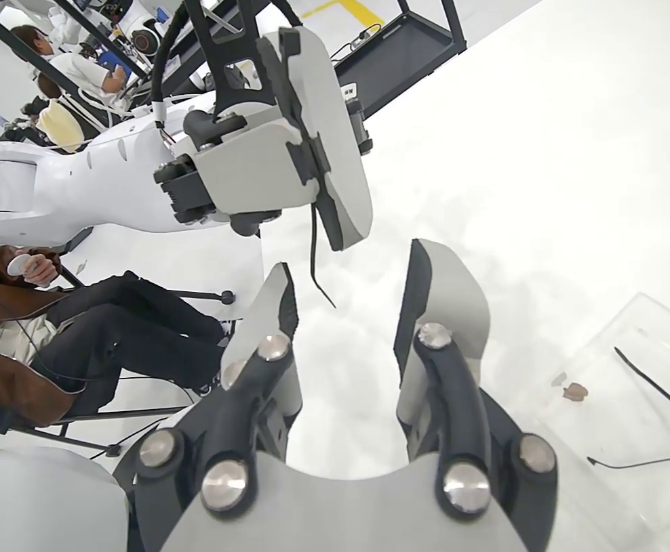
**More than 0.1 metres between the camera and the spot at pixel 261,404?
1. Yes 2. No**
2

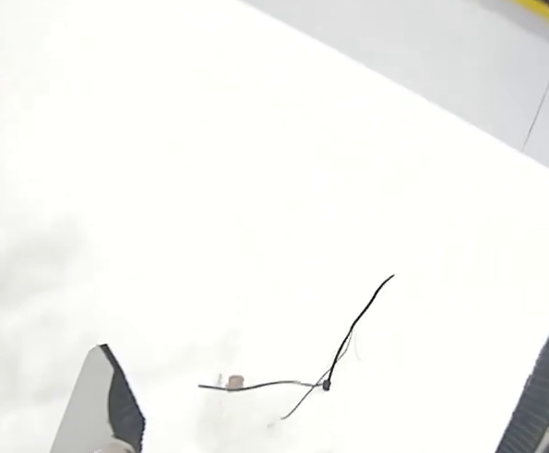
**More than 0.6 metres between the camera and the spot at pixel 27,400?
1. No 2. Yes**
1

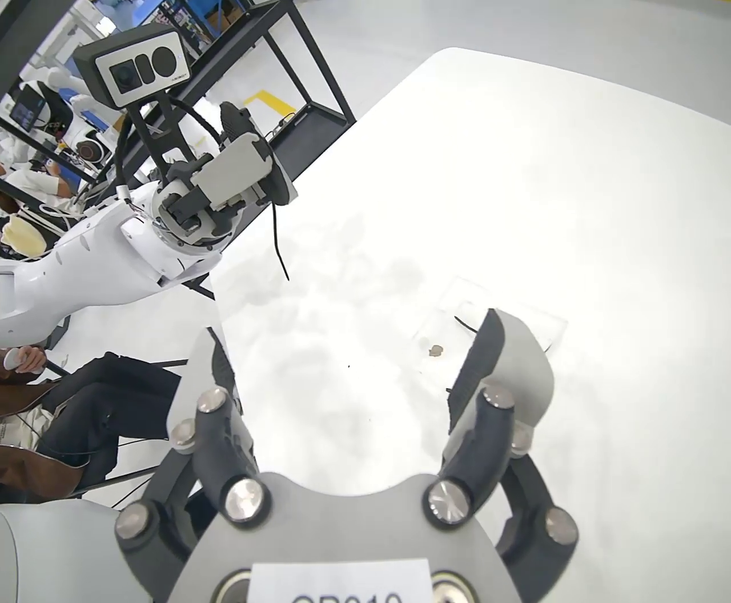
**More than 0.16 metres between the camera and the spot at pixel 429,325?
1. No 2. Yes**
2

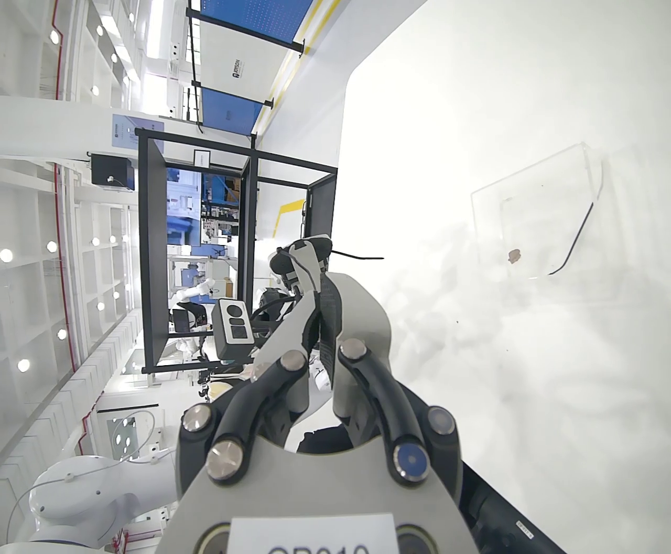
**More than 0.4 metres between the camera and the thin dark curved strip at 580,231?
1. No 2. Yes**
1

